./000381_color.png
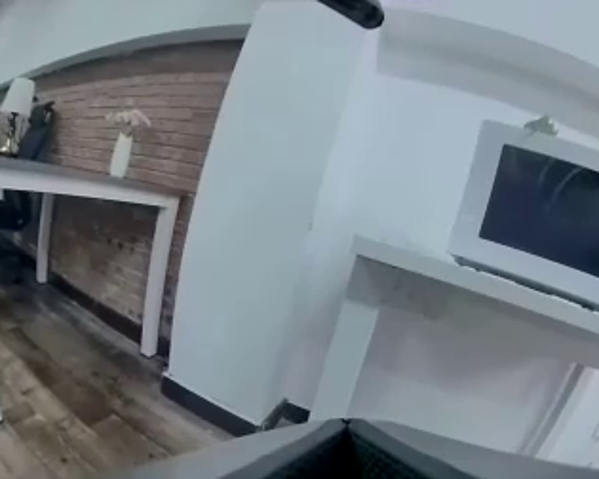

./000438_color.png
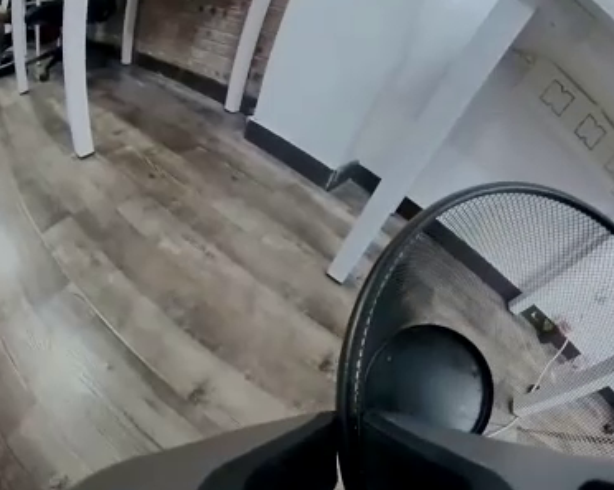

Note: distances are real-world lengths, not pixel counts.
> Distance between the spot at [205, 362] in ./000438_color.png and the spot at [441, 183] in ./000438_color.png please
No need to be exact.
around 0.97 m
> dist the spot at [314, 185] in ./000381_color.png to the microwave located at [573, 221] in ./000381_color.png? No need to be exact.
around 0.60 m
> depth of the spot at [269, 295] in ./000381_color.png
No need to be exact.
around 0.82 m
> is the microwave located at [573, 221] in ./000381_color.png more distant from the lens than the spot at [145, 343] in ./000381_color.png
no
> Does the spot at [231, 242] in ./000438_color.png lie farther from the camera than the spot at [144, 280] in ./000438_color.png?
yes
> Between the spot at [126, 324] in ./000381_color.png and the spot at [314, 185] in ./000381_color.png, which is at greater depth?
the spot at [126, 324] in ./000381_color.png
